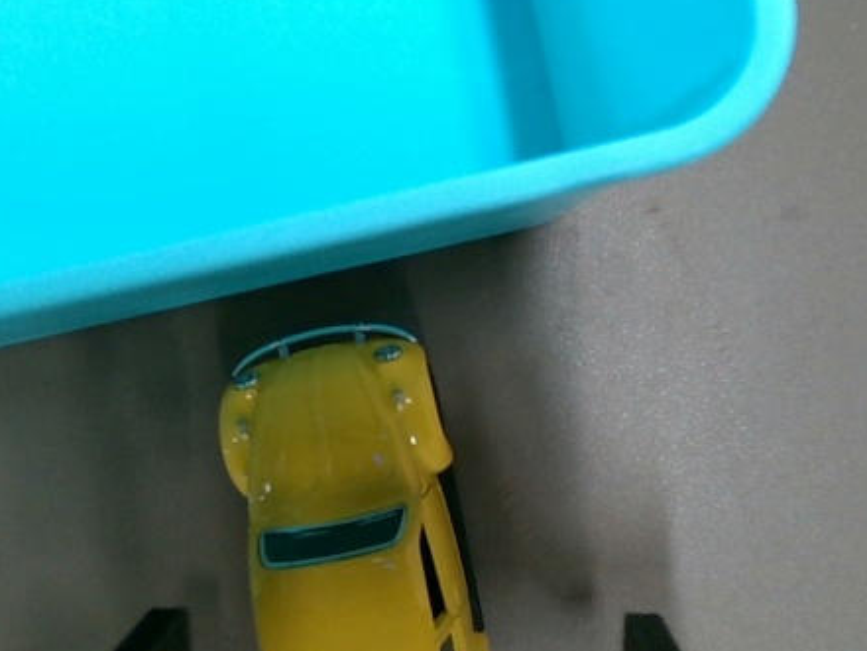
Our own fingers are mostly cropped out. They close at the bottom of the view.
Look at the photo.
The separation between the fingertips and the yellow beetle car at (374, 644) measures 2.6 cm.
